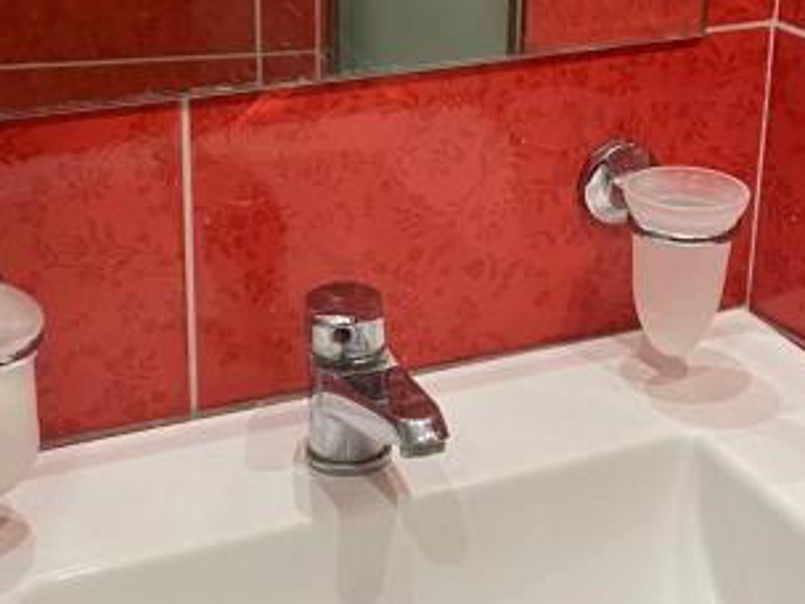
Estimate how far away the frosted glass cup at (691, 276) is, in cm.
118.2
